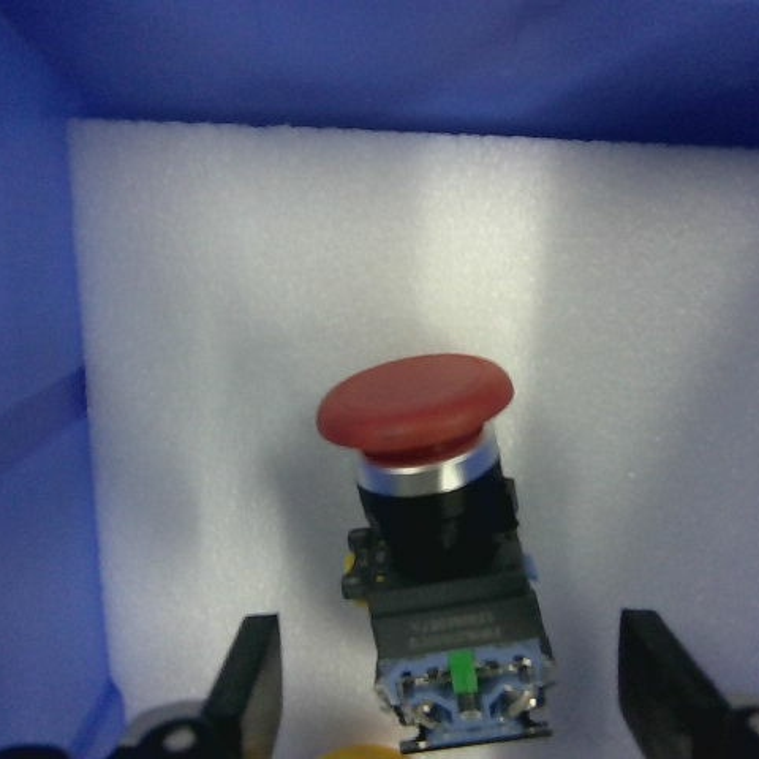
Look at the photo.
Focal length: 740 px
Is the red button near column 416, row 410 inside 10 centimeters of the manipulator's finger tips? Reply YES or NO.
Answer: YES
